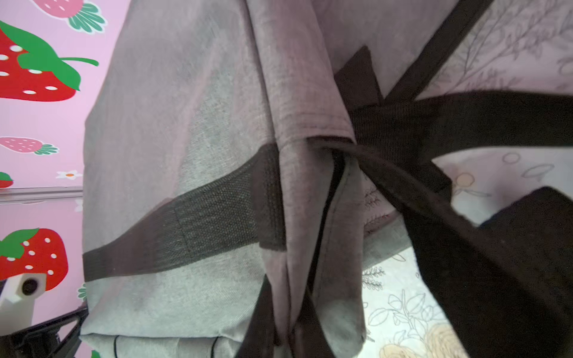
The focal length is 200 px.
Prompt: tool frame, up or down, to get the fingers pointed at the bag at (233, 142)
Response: up

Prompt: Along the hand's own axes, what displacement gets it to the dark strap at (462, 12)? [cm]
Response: 9.6 centimeters right, then 11.3 centimeters up, then 7.2 centimeters forward

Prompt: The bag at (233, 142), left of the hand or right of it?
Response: left

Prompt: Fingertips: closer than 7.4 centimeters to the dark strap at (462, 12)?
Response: no

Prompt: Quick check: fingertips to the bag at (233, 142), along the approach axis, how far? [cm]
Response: 3.8 centimeters

